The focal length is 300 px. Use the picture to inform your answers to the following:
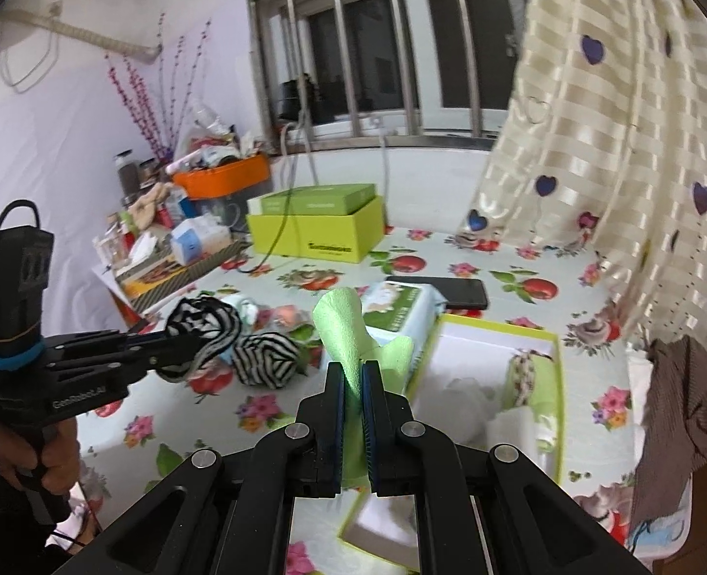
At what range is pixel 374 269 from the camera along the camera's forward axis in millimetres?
548

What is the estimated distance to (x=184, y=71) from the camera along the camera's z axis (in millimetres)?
695

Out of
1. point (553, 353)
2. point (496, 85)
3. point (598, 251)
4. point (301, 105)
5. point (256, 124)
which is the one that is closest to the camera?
point (553, 353)

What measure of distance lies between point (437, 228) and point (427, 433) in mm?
626

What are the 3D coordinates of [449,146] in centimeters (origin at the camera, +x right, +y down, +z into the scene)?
(19.7, -28.8, 54.5)

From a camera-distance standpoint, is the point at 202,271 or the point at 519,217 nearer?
the point at 519,217

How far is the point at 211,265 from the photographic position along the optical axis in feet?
2.07

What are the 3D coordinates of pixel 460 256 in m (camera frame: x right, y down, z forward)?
(0.208, -0.061, 0.561)

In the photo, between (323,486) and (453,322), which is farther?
(453,322)

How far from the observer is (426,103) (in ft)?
1.89

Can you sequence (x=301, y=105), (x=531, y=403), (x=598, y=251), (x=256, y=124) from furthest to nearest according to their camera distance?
(x=256, y=124) > (x=301, y=105) > (x=598, y=251) > (x=531, y=403)

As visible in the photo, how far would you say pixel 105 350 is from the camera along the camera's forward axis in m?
0.16

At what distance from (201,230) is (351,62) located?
21.28 inches

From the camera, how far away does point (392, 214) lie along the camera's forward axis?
692 millimetres

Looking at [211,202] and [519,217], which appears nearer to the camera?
[519,217]

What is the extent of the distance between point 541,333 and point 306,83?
746 mm

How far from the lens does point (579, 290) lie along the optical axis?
389mm

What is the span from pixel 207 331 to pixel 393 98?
711mm

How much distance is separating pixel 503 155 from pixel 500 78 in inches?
8.26

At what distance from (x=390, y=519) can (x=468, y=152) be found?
0.60 m

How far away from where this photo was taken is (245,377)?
32.9 cm

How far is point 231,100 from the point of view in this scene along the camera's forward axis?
0.74 metres

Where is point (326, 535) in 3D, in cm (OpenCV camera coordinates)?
(-2.1, 20.0, 18.2)
